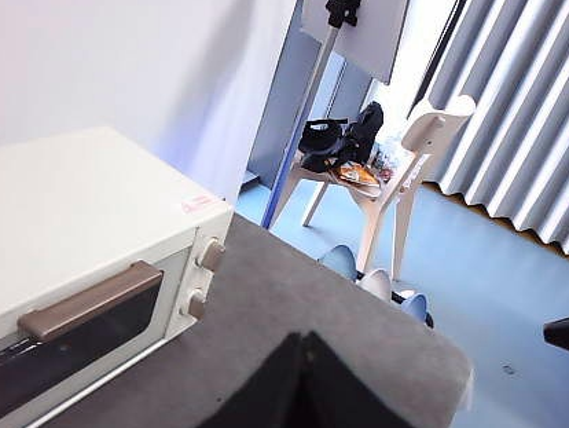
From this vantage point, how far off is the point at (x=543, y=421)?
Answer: 2.13 m
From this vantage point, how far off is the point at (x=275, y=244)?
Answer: 1.05 m
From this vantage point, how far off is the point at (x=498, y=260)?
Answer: 3.06 m
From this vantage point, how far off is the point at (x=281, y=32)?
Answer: 1.55 m
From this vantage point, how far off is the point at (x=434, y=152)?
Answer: 2.00 m
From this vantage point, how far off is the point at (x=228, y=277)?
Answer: 0.93 m
